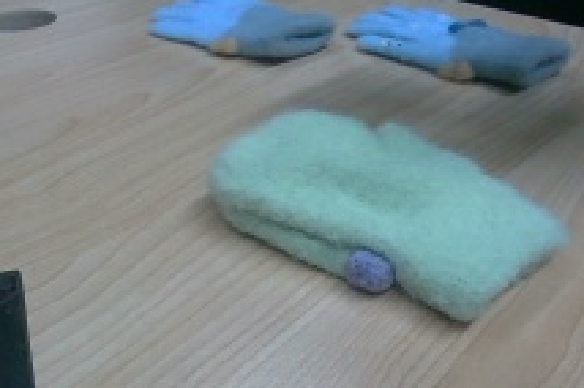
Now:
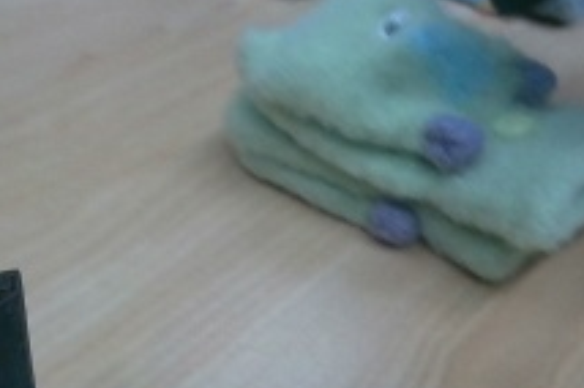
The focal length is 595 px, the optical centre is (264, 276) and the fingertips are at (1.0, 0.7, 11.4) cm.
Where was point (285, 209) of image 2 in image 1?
[267, 260]
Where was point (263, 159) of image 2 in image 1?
[246, 215]
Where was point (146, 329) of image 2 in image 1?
[137, 376]
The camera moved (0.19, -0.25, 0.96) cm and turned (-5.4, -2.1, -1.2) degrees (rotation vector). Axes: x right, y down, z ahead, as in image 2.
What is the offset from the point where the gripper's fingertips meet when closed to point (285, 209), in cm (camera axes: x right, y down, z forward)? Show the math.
In image 1: (267, 260)
Lens distortion: small
Without the rotation = (267, 260) rotated by (5.4, 2.1, 1.2) degrees = (290, 204)
Parallax in x = 290 − 285 = 5 px, too small to triangulate
Depth by eye ≈ 19.3 cm
Right of the camera = (x − centre x) × depth ÷ focal length = (285 − 264) × 19.3 ÷ 595 = 0.7 cm
Down from the camera = (y − centre y) × depth ÷ focal length = (209 − 276) × 19.3 ÷ 595 = -2.2 cm
Offset = (right, down, depth) − fingertips = (0.7, -2.2, 19.3) − (1.0, 0.7, 11.4) = (-0.3, -2.9, 7.9) cm
Between the fingers? no
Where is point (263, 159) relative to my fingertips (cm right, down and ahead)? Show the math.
In image 1: (246, 215)
Lens distortion: small
Without the rotation = (246, 215) rotated by (5.4, 2.1, 1.2) degrees = (270, 158)
Parallax in x = 270 − 263 = 7 px, too small to triangulate
Depth by eye ≈ 19.4 cm
Right of the camera = (x − centre x) × depth ÷ focal length = (263 − 264) × 19.4 ÷ 595 = 0.0 cm
Down from the camera = (y − centre y) × depth ÷ focal length = (159 − 276) × 19.4 ÷ 595 = -3.8 cm
Offset = (right, down, depth) − fingertips = (0.0, -3.8, 19.4) − (1.0, 0.7, 11.4) = (-1.0, -4.5, 8.0) cm
Between the fingers? no
